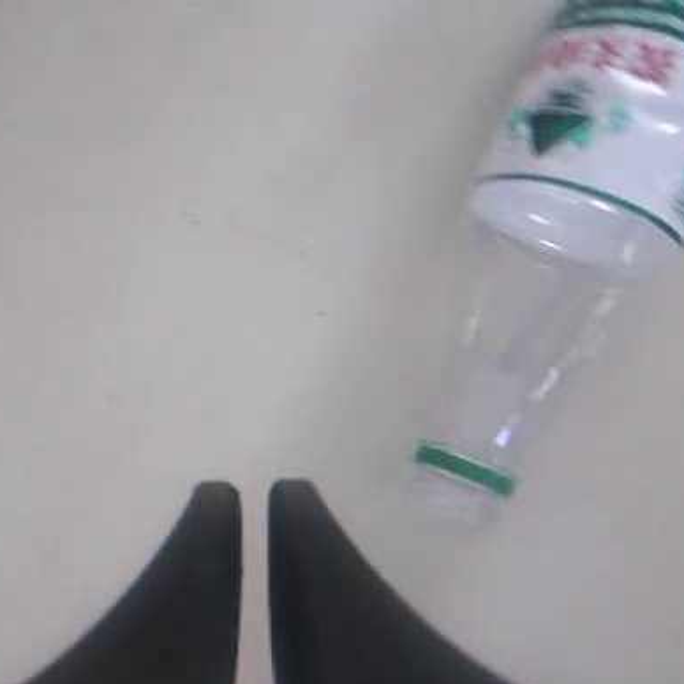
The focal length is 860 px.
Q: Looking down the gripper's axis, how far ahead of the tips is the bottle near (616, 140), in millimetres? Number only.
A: 170
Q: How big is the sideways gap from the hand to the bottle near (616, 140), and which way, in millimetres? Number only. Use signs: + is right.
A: +107
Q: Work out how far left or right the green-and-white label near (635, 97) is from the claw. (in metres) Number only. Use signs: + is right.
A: +0.112
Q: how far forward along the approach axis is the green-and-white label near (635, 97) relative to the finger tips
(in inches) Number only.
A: 6.9
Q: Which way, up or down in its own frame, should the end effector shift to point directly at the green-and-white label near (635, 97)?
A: up
